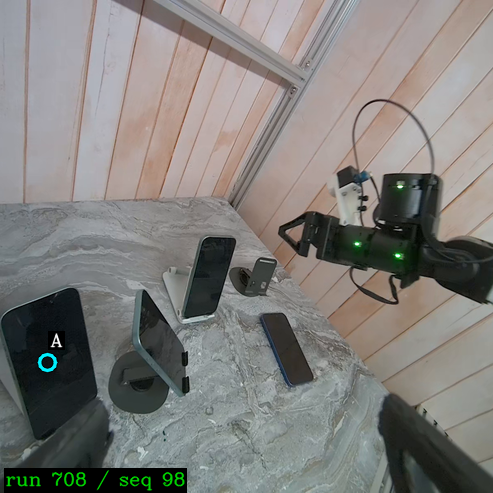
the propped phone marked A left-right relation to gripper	left
